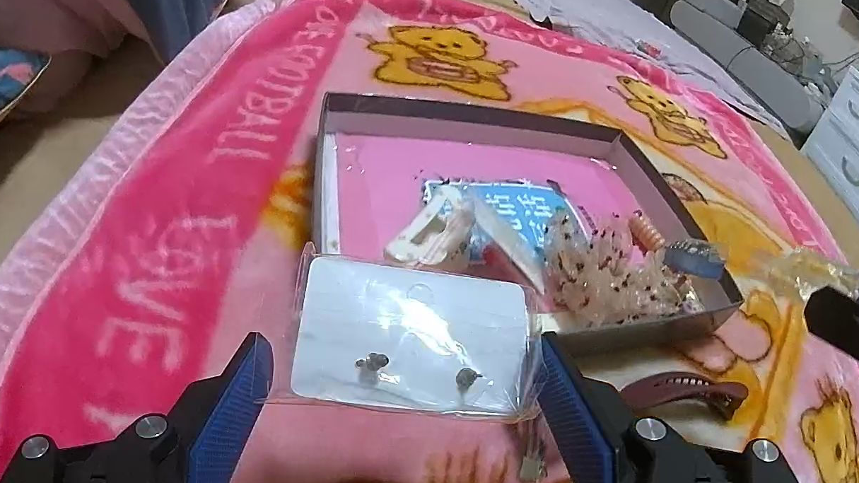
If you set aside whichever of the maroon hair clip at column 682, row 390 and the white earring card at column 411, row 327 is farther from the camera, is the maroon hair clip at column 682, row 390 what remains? no
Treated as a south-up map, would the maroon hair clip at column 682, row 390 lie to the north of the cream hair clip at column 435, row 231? yes
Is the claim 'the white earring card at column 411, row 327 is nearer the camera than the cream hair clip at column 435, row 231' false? no
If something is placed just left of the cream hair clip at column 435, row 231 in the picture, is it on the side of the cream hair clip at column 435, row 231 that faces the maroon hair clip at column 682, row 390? no
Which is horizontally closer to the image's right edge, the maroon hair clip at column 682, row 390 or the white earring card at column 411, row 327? the maroon hair clip
